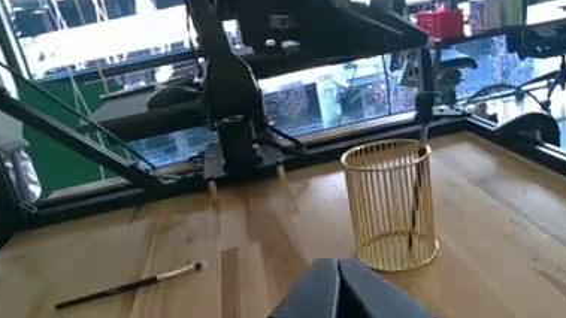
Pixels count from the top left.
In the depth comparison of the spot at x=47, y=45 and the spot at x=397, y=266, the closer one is the spot at x=397, y=266.
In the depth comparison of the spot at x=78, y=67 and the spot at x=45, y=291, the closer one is the spot at x=45, y=291.
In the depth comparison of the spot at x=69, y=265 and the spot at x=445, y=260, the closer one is the spot at x=445, y=260.
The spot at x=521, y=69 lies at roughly 3.499 m from the camera.
